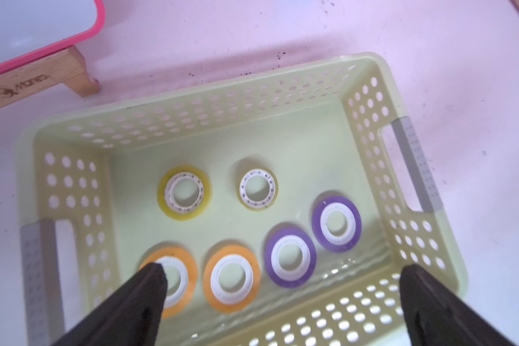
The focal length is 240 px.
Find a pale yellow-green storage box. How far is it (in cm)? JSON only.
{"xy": [301, 120], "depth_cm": 28.7}
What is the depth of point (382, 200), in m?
0.266
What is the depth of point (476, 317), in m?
0.067
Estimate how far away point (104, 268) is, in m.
0.200
